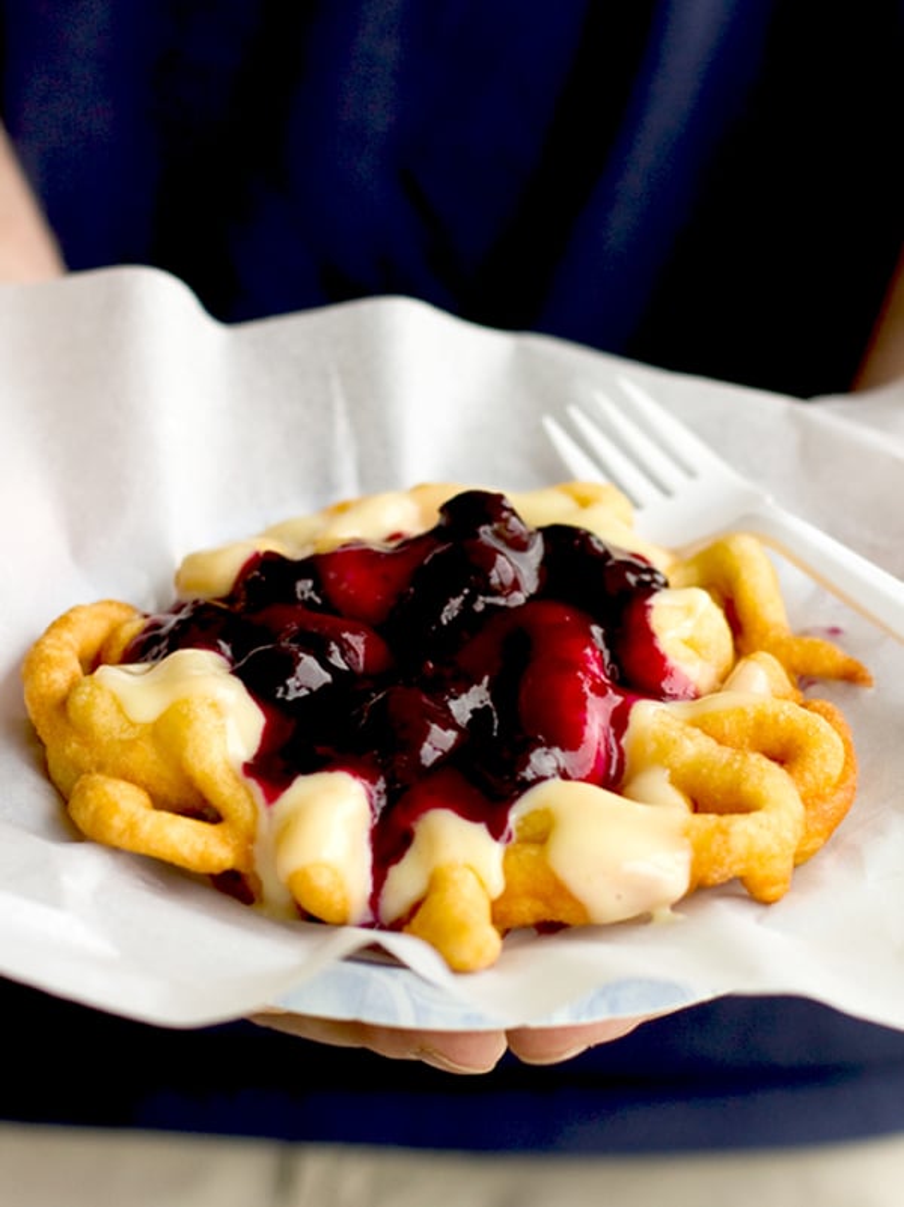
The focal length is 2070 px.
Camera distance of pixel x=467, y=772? 38.8 centimeters.
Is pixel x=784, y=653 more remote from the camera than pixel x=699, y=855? Yes.
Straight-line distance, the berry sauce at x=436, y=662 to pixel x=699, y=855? 6.7 centimeters.
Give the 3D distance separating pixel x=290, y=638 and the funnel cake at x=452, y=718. 3.9 centimeters.
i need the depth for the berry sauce 40.9 centimeters.
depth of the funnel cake 39.4 centimeters.
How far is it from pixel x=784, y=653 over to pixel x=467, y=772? 8.9 centimeters.
